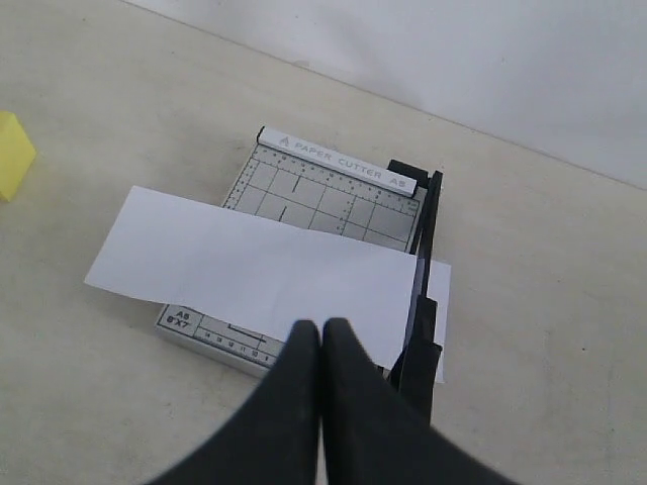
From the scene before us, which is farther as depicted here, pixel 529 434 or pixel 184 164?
pixel 184 164

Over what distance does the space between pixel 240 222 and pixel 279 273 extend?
6.1 cm

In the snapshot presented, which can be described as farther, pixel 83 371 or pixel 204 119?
pixel 204 119

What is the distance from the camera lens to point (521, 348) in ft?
1.527

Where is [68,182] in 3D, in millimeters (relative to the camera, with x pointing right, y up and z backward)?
(-246, 32, -496)

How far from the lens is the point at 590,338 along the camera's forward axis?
478 millimetres

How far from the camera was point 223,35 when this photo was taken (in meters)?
0.627

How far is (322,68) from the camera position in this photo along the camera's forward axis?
1.998 feet

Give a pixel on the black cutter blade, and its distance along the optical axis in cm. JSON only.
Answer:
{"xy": [425, 263], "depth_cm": 40.1}

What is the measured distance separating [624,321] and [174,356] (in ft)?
1.395

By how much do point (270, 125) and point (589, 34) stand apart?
32.6cm

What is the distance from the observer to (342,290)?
43.3 cm

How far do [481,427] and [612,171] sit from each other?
1.106 feet

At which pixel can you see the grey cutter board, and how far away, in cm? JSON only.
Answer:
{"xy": [324, 197], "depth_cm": 47.9}

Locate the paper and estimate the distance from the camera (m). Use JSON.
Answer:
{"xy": [264, 274], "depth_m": 0.431}

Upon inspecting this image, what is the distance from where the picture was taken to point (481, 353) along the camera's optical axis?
18.05 inches

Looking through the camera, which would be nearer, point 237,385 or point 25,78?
point 237,385

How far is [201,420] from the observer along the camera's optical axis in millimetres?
401

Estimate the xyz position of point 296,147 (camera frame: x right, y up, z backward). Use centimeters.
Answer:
(-2.2, 6.8, -49.8)

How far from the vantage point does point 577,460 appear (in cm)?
42.1
